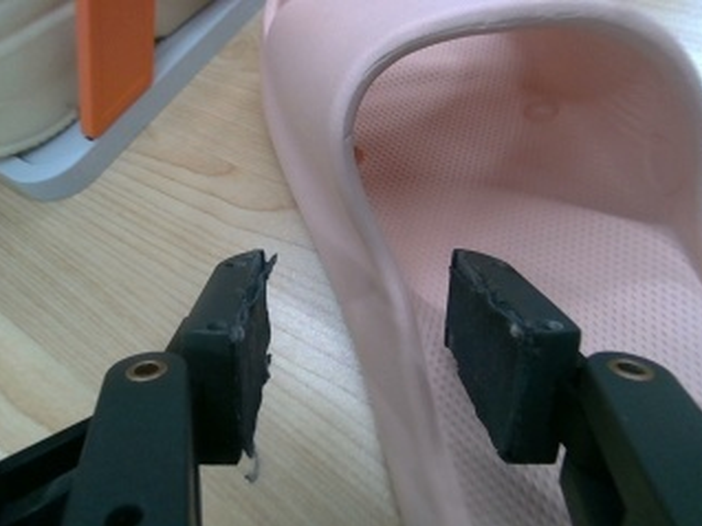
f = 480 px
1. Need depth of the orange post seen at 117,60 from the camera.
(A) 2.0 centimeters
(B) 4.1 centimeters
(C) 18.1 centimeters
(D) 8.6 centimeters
C
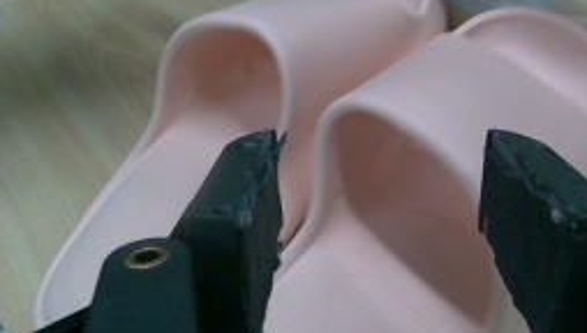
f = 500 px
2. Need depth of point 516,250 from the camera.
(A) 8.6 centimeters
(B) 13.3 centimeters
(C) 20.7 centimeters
A
